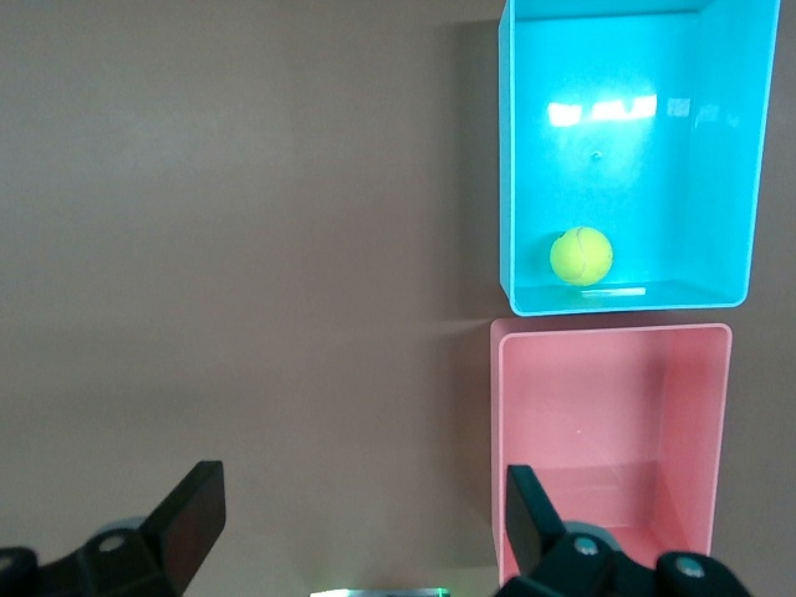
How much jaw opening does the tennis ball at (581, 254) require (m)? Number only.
0.065

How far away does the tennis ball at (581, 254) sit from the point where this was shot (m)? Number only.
0.518

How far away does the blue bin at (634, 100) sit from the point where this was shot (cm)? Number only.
54.2

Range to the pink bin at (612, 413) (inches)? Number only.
24.0

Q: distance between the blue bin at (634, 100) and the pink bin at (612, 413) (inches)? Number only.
14.9

